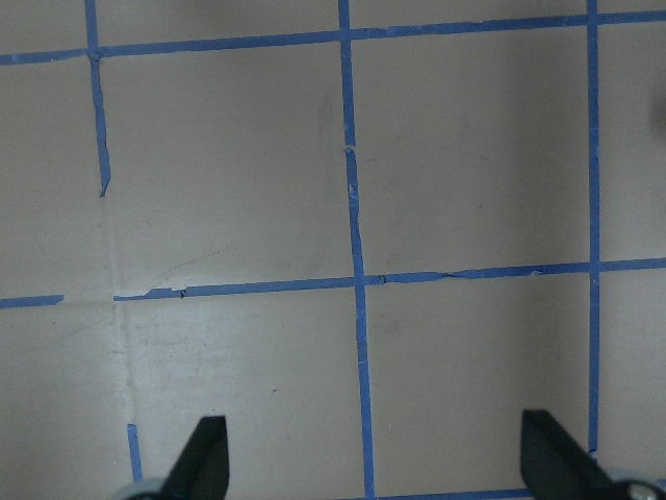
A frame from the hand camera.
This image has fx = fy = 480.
(1) What distance separates pixel (247, 265) from the camera? No need to be exact.
Solution: 49 cm.
(2) How far from the camera would you say pixel (615, 40) is? No need to be exact.
Solution: 46 cm.
(3) Find out if pixel (453, 411) is farther than 30 cm from the camera
Solution: Yes.
(4) Give the depth of pixel (34, 439) relative to the camera. No need to be exact.
Solution: 51 cm.
